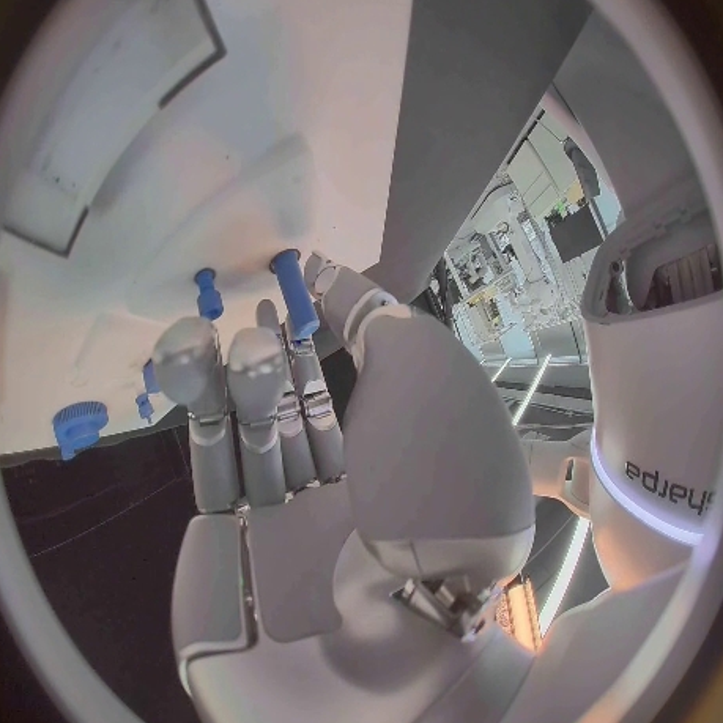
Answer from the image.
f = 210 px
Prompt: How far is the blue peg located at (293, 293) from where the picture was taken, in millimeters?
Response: 115 mm

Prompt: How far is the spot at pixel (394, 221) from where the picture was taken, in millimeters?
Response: 174 mm

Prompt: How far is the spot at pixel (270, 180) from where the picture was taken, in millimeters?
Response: 75 mm

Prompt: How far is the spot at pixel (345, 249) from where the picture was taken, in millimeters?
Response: 169 mm

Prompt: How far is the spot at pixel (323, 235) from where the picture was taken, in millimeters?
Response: 134 mm

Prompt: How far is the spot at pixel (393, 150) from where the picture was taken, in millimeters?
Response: 98 mm

